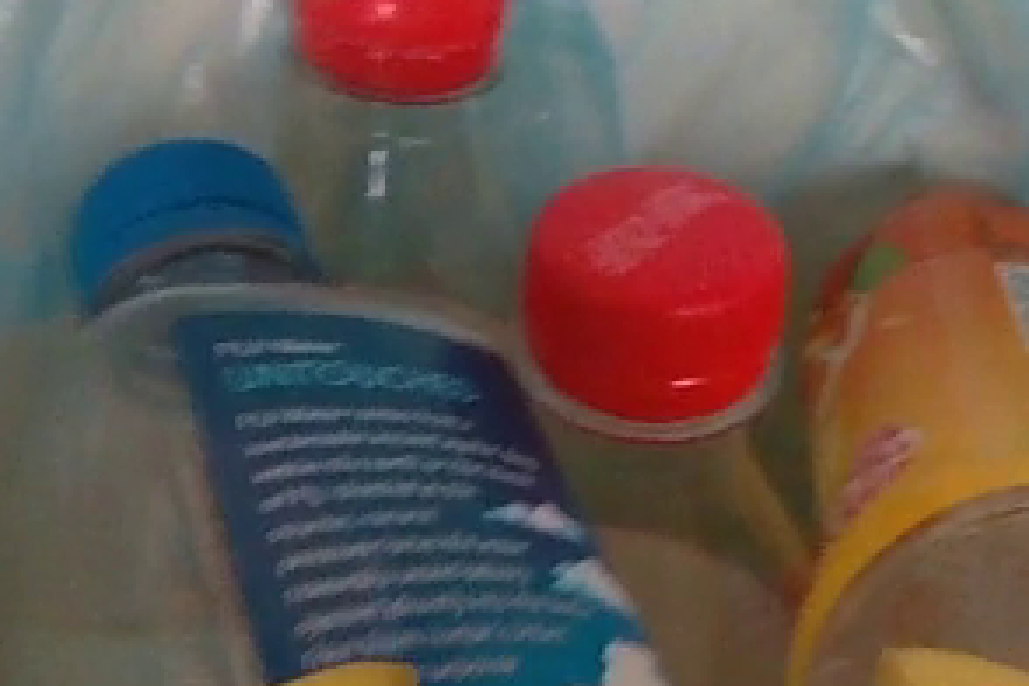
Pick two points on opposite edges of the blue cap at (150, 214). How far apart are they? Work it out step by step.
Real size ≈ 2.7 cm
Edge pixels: (76, 232), (281, 185)
Apparent size = √((281 − 76)² + (232 − 185)²) = 210 px
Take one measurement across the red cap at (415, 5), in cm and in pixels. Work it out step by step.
Real size ≈ 2.8 cm
Edge pixels: (295, 5), (505, 5)
Apparent size = 505 − 295 = 210 px
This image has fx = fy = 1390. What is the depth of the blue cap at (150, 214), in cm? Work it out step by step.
Depth = focal length × real size / apparent size = 1390 × 2.7 / 210 = 17.9 cm
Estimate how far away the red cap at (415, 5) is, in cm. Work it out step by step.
Depth = focal length × real size / apparent size = 1390 × 2.8 / 210 = 18.5 cm
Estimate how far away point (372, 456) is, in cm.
14.0
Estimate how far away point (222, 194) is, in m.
0.181
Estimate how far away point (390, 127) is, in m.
0.197
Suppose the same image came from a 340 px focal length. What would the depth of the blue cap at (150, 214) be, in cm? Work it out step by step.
Depth = focal length × real size / apparent size = 340 × 2.7 / 210 = 4.4 cm
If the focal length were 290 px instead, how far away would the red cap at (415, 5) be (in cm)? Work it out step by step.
Depth = focal length × real size / apparent size = 290 × 2.8 / 210 = 3.9 cm
